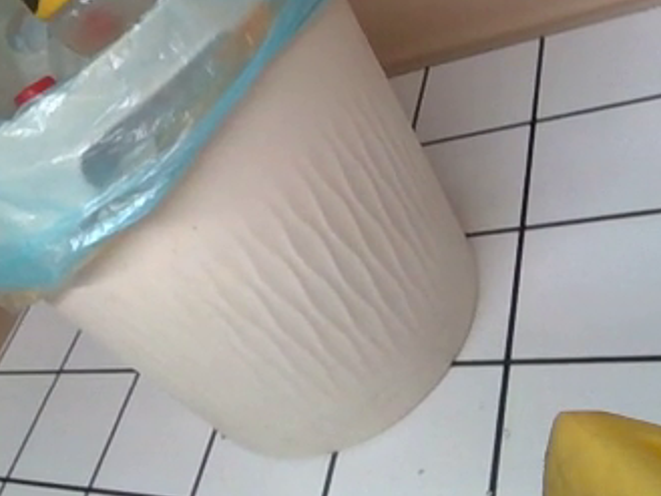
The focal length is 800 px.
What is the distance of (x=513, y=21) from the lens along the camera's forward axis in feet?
2.27

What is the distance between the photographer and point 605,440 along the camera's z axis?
0.09 metres

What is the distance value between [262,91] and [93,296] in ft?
0.42

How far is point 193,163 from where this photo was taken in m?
0.33

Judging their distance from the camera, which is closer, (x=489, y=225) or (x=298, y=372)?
(x=298, y=372)

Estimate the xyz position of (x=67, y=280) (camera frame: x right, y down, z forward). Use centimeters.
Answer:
(-11.8, 1.5, 34.6)

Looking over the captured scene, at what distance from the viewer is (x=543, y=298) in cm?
50.2

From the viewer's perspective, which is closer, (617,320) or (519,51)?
(617,320)

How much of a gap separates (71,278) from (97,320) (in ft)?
0.17

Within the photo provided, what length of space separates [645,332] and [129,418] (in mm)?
366

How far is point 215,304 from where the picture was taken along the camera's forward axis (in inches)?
15.11

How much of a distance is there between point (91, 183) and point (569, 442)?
254mm

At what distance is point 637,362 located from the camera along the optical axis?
0.45 meters

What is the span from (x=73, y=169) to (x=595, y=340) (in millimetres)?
306

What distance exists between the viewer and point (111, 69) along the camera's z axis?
29.1cm

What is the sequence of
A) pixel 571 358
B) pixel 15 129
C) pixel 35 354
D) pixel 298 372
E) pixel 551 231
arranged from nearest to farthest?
1. pixel 15 129
2. pixel 298 372
3. pixel 571 358
4. pixel 551 231
5. pixel 35 354

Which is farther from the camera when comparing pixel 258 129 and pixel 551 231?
pixel 551 231

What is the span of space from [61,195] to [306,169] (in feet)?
0.37

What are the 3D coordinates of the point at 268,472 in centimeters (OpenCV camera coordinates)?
(-4.1, 14.1, 51.6)

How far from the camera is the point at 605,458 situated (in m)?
0.09

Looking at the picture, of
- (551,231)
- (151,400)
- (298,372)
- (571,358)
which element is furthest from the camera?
(151,400)

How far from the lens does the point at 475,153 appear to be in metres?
0.61

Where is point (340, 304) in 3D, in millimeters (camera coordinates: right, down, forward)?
(4, 28, 419)
